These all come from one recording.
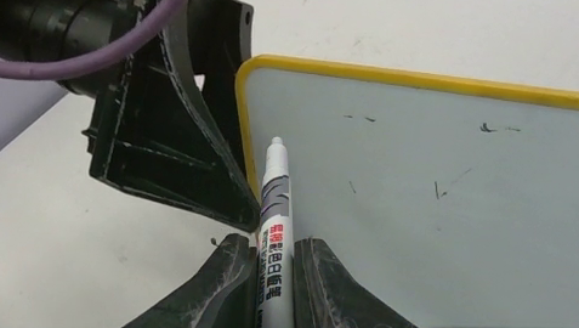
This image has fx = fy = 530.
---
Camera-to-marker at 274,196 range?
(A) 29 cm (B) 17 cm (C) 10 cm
B

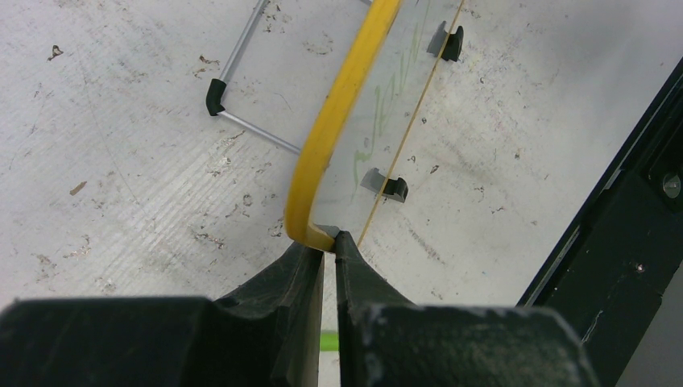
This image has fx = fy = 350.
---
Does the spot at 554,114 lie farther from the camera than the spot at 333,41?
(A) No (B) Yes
B

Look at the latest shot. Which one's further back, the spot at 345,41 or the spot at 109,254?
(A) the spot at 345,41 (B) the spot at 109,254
A

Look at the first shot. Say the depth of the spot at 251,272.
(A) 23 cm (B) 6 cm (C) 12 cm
C

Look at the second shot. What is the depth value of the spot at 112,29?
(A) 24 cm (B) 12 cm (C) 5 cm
A

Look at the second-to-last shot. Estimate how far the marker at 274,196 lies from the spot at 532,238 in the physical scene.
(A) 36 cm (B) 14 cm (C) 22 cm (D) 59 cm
B

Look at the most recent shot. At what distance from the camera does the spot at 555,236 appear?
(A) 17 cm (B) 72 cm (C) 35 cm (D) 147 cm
C

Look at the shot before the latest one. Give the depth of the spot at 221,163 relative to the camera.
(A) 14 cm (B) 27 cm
B

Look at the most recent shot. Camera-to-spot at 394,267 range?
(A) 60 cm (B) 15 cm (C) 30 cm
C

